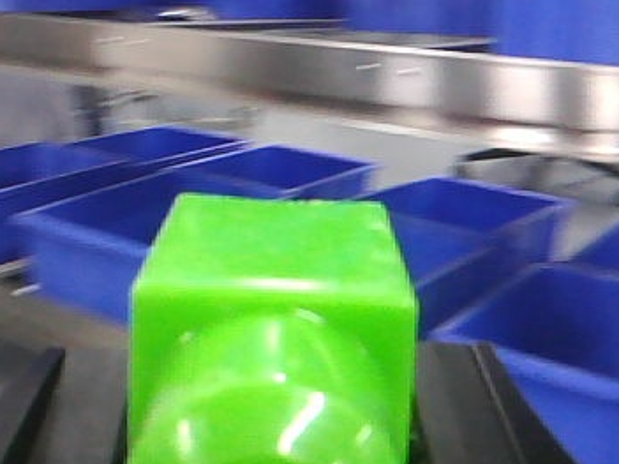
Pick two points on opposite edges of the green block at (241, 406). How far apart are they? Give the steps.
True size: about 3.1 cm
Edge pixels: (130, 403), (414, 412)
Apparent size = sqrt((414 - 130)^2 + (412 - 403)^2) = 284 px
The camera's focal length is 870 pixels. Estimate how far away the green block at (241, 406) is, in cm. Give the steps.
Distance from the camera = focal length * true size / apparent size = 870 * 3.1 / 284 = 9.5 cm
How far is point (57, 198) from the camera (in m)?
1.943
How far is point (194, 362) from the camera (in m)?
0.092
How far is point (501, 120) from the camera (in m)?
1.055
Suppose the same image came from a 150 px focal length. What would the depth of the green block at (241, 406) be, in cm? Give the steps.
Distance from the camera = focal length * true size / apparent size = 150 * 3.1 / 284 = 1.6 cm
